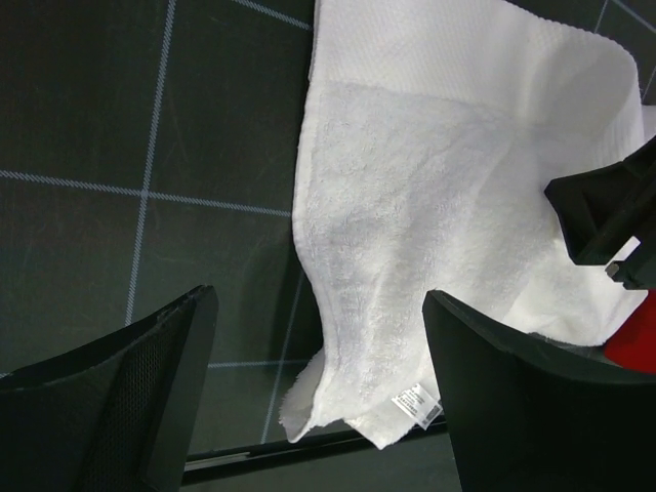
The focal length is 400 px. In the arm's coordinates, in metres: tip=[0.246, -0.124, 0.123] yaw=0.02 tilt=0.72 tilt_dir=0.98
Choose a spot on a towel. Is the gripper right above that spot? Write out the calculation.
Towel: at (447, 107)
Spot straight below the gripper: (238, 227)
Offset right in the picture ≈ 0.154 m
Offset up in the picture ≈ 0.073 m
Picture right, in the arm's axes = (cos(yaw), sin(yaw)) = (cos(0.02), sin(0.02)) = (1.000, 0.020)
Picture up, in the arm's axes = (-sin(yaw), cos(yaw)) = (-0.020, 1.000)
Move = offset right · picture right + offset up · picture up = 0.154 · (1.000, 0.020) + 0.073 · (-0.020, 1.000) = (0.153, 0.076) m
Goal = tip + move = (0.246, -0.124) + (0.153, 0.076) = (0.399, -0.048) m
Distance to move = √(0.153² + 0.076²) = 0.171 m
Lined up (within 0.02 m)? 0.171 ≥ 0.02, so no
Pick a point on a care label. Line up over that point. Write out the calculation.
Care label: at (415, 402)
Spot straight below the gripper: (238, 227)
Offset right in the picture ≈ 0.138 m
Offset up in the picture ≈ -0.166 m
Picture right, in the arm's axes = (cos(yaw), sin(yaw)) = (cos(0.02), sin(0.02)) = (1.000, 0.020)
Picture up, in the arm's axes = (-sin(yaw), cos(yaw)) = (-0.020, 1.000)
Move = offset right · picture right + offset up · picture up = 0.138 · (1.000, 0.020) + (-0.166) · (-0.020, 1.000) = (0.141, -0.163) m
Goal = tip + move = (0.246, -0.124) + (0.141, -0.163) = (0.387, -0.287) m
Distance to move = √(0.141² + (-0.163)²) = 0.216 m
Lined up before the move (within 0.02 m)? 0.216 ≥ 0.02, so no
